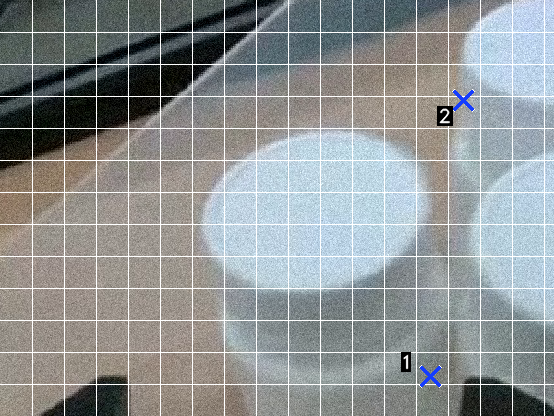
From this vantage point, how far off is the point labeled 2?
15.8 cm
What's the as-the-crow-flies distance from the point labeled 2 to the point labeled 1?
5.2 cm
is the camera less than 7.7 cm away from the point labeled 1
No
